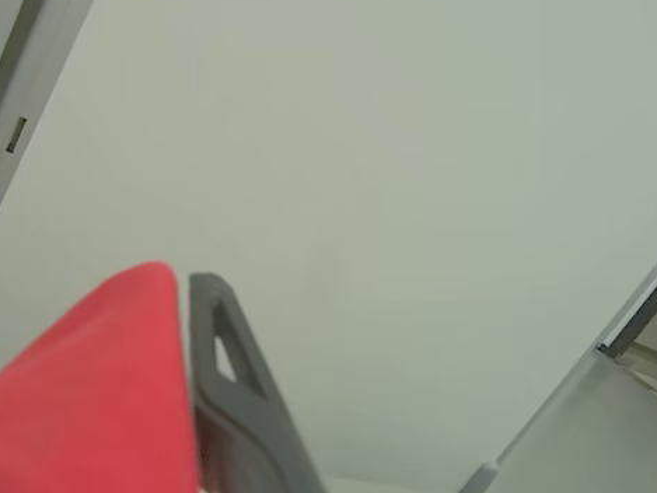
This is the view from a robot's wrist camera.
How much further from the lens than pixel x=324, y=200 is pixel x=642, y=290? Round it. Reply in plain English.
The difference in camera distance, pixel x=642, y=290 minus pixel x=324, y=200, is 0.35 meters.

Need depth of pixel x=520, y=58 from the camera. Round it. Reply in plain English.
Pixel x=520, y=58 sits 0.83 meters from the camera.

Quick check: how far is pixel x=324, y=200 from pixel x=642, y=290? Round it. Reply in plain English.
Straight-line distance, pixel x=324, y=200 to pixel x=642, y=290: 0.58 meters.

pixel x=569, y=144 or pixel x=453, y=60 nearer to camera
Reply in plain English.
Between pixel x=569, y=144 and pixel x=453, y=60, the one more in the foreground is pixel x=453, y=60.

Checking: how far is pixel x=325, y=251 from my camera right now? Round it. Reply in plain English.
The camera depth at pixel x=325, y=251 is 0.81 meters.

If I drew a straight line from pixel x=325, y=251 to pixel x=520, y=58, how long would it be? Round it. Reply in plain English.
The actual distance between pixel x=325, y=251 and pixel x=520, y=58 is close to 0.29 meters.

